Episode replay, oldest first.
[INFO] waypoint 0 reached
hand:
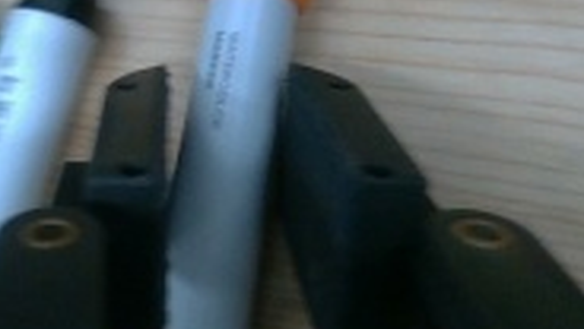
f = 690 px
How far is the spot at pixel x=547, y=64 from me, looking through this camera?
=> 5 inches
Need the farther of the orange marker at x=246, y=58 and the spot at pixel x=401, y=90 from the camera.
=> the spot at pixel x=401, y=90
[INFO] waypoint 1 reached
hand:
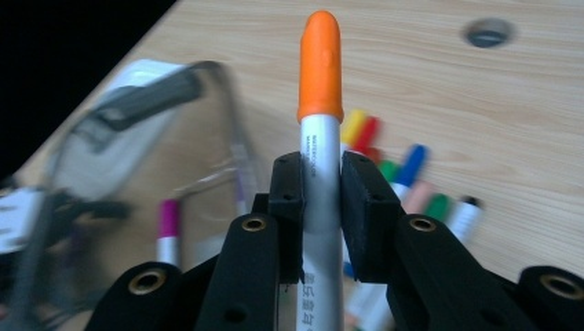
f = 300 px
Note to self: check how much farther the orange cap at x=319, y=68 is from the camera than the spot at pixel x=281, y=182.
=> 1 inch
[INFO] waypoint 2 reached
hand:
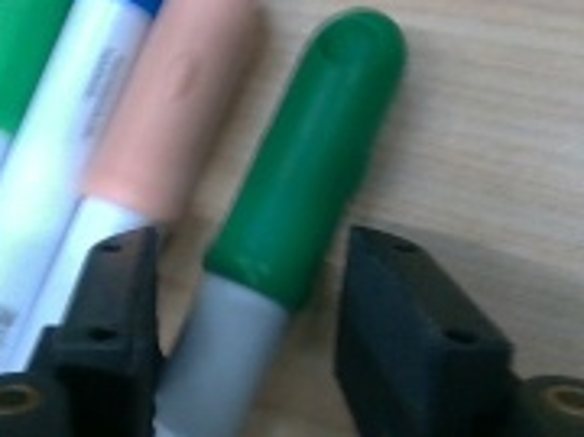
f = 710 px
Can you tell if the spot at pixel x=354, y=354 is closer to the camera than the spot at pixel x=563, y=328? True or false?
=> true
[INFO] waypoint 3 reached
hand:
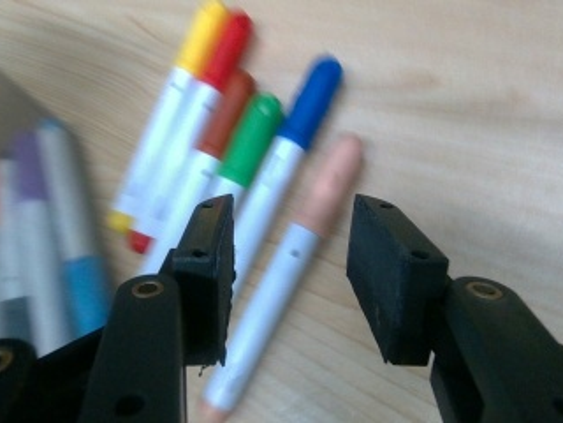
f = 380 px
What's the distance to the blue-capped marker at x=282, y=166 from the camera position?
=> 7 inches
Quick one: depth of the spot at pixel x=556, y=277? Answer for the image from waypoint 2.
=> 4 inches
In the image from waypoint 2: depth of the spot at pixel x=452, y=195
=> 5 inches
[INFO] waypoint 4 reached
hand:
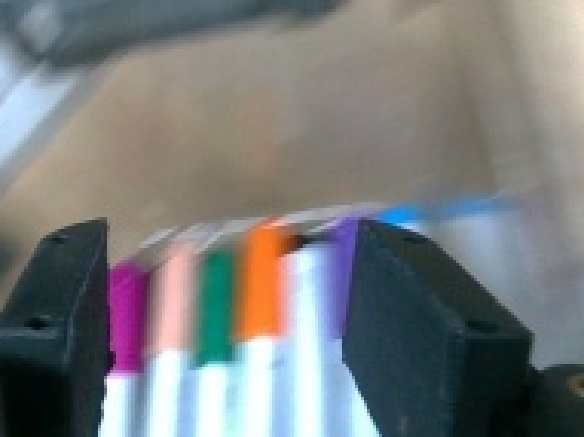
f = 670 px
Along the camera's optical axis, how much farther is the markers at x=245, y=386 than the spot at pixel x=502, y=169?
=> 4 inches
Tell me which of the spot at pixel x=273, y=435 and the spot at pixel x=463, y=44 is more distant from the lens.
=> the spot at pixel x=273, y=435
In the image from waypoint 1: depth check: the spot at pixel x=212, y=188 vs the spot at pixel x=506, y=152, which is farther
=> the spot at pixel x=212, y=188
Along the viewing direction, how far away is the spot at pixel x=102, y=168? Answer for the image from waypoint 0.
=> 3 inches
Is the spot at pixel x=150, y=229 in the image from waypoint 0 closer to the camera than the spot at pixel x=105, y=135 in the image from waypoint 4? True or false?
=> true
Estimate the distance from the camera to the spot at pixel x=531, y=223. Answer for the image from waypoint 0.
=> 4 inches
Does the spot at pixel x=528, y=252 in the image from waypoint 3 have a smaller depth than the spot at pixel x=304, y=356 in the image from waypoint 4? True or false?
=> true
